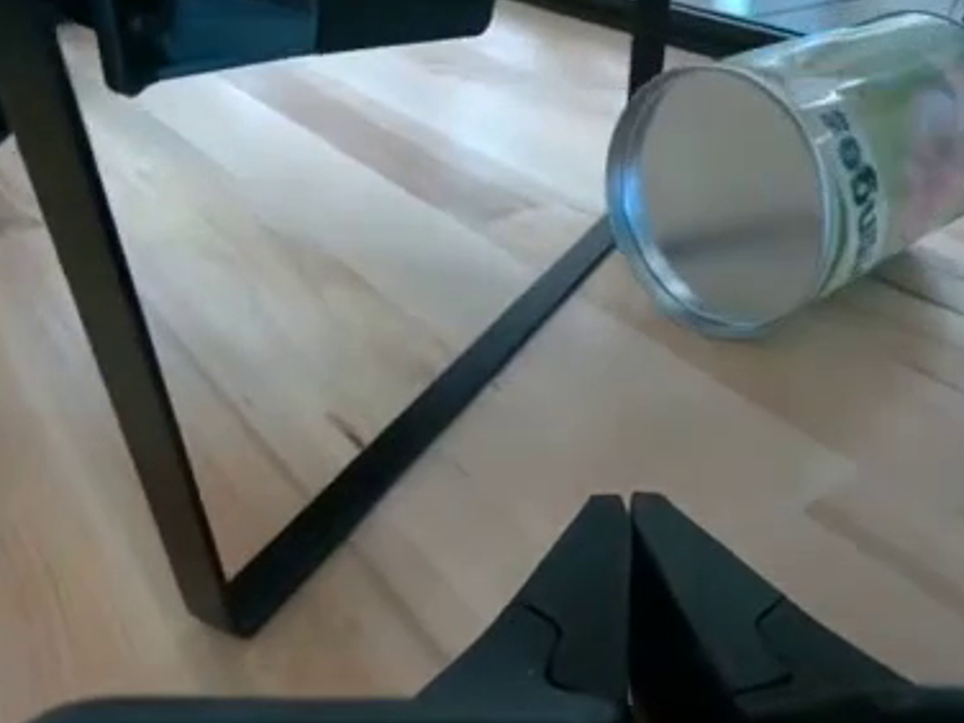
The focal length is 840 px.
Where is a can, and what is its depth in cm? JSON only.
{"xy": [803, 152], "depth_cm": 19.1}
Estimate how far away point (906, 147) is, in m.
0.206
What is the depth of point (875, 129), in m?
0.200
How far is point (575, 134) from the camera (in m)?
0.369
